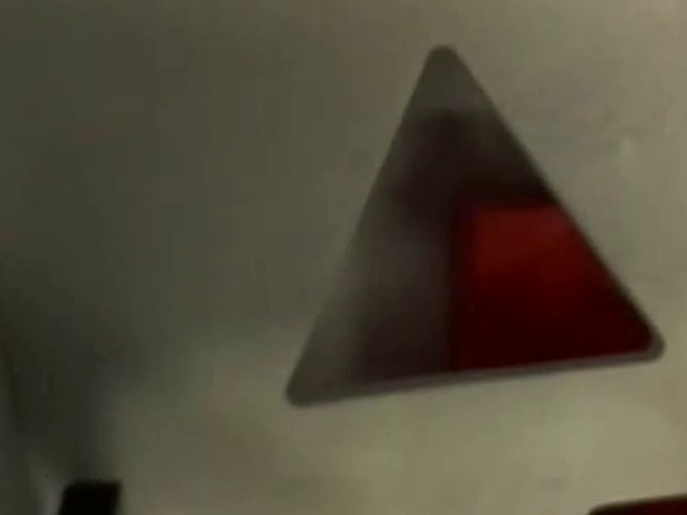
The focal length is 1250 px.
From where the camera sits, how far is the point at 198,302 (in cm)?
15.4

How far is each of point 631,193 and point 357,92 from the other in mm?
35

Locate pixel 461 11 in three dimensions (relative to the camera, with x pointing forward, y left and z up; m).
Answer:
(0.150, -0.013, 0.028)

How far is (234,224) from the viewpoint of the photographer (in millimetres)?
153

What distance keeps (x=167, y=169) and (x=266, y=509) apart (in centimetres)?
4.5

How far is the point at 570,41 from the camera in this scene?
15.2 centimetres

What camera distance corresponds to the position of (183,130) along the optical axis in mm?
151

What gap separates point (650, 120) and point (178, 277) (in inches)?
2.32

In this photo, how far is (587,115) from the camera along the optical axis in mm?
153

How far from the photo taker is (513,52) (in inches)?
5.96

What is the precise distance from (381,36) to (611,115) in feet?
0.094

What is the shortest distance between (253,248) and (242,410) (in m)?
0.021

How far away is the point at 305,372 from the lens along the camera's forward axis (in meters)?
0.159

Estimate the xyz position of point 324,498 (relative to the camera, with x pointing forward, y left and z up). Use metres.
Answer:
(0.158, 0.002, -0.031)

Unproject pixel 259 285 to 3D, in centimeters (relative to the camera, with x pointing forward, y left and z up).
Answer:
(15.4, 1.0, -0.4)

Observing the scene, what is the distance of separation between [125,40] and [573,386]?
6.9 centimetres

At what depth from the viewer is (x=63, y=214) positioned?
152mm

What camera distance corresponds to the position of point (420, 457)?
0.158m
